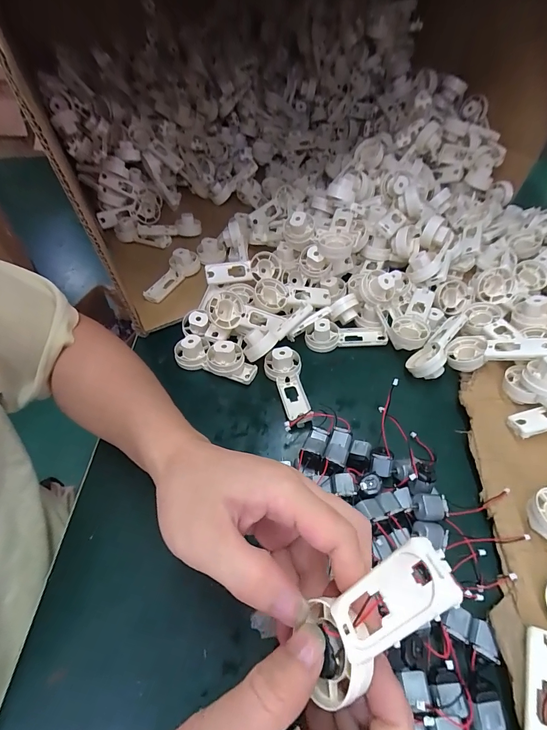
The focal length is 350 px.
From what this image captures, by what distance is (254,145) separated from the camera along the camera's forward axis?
2.276 ft

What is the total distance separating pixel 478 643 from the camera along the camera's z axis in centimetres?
21.0

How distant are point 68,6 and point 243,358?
789mm

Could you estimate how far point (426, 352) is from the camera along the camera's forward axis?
37.2cm

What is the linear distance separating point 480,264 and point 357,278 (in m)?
0.173

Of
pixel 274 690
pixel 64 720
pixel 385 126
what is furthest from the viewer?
pixel 385 126

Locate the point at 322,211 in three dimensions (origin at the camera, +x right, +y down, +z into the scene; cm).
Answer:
(6.9, -21.0, 48.7)

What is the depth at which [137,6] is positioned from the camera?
66.4cm

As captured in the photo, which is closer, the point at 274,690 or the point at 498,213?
the point at 274,690

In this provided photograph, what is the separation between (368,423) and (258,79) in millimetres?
755

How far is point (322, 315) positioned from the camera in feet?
1.308

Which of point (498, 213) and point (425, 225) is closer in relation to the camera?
point (425, 225)

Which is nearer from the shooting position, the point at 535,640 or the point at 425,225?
the point at 535,640

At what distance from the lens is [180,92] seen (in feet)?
2.209

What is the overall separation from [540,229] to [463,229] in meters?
0.095

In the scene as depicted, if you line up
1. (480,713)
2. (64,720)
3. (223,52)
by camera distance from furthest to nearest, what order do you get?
(223,52), (64,720), (480,713)

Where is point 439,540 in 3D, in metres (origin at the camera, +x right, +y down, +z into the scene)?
(0.122, 0.129, 0.243)

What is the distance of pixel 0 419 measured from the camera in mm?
289

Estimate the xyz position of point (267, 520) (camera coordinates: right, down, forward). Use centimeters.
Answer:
(-0.3, 9.1, 19.8)

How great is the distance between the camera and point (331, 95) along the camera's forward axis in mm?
705

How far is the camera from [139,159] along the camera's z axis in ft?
1.905

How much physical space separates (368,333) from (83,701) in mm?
393

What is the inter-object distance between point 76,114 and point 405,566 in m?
0.742
